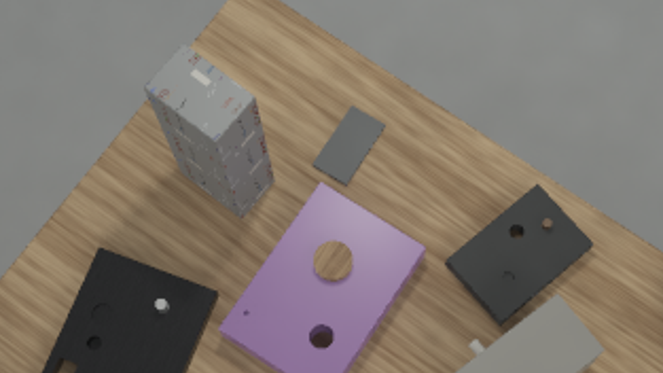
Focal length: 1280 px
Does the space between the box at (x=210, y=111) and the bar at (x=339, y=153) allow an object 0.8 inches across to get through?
Yep

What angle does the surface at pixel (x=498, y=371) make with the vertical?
90°

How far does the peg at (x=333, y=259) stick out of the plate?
0.3 inches

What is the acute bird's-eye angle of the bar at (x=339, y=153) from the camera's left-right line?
58°

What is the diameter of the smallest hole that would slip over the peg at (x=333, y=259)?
1.3 inches

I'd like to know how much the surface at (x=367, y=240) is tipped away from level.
0°

